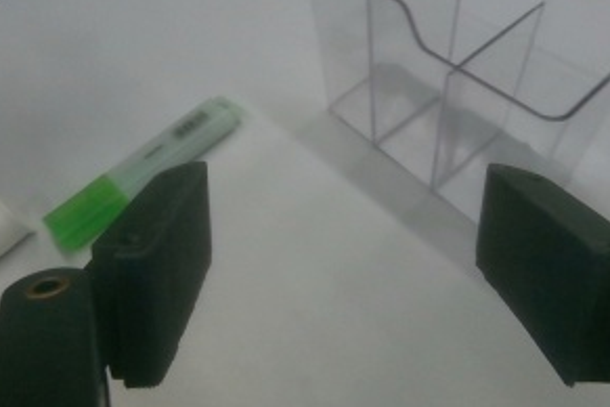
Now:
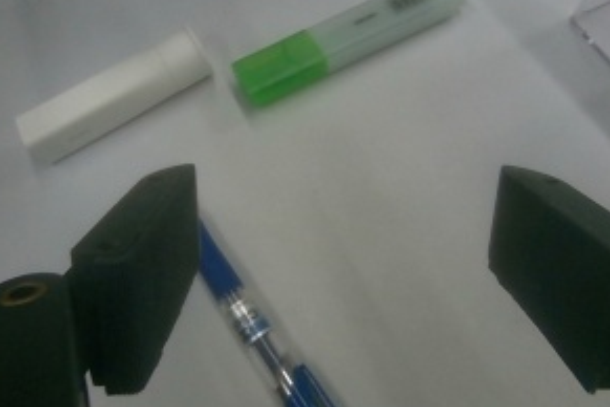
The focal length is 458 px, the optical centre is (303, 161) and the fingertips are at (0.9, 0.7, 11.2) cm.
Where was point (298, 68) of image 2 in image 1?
[102, 207]
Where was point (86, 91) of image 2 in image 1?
out of view
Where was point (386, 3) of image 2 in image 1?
[171, 134]
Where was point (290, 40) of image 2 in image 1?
[92, 186]
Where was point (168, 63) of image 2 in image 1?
out of view
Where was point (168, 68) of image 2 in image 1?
out of view
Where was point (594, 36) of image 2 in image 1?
[346, 117]
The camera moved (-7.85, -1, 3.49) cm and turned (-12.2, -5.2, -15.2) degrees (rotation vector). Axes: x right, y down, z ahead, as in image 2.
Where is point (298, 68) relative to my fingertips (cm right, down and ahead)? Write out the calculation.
Same point in image 1: (102, 207)
Lens distortion: small
Without the rotation = (102, 207) rotated by (12.2, 5.2, 15.2) degrees = (155, 62)
Disparity in x = 155 - 298 = -143 px
Pixels from centre = 155 - 303 = -148 px
Depth = (focal length * move right - pixels from centre * move ahead) / disparity = (458 * (-7.85) - (-148) * 3.49) / (-143) = (-3595.3 - (-516.52)) / (-143) = -3078.78 / (-143) = 21.5 cm
Right of the camera = (x - centre x) * depth / focal length = (298 - 303) * 21.5 / 458 = -0.2 cm
Down from the camera = (y - centre y) * depth / focal length = (68 - 161) * 21.5 / 458 = -4.4 cm
From the fingertips = (right, down, depth) - fingertips = (-0.2, -4.4, 21.5) - (0.9, 0.7, 11.2) = (-1.1, -5.1, 10.3) cm
Between the fingers? no
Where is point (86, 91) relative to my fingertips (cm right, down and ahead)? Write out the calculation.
Same point in image 1: out of view, so can't triangulate
Estimated depth: about 20.6 cm
Right of the camera = (x - centre x) * depth / focal length = (86 - 303) * 20.6 / 458 = -9.8 cm
Down from the camera = (y - centre y) * depth / focal length = (91 - 161) * 20.6 / 458 = -3.1 cm
From the fingertips = (right, down, depth) - fingertips = (-9.8, -3.1, 20.6) - (0.9, 0.7, 11.2) = (-10.7, -3.8, 9.4) cm
Between the fingers? no
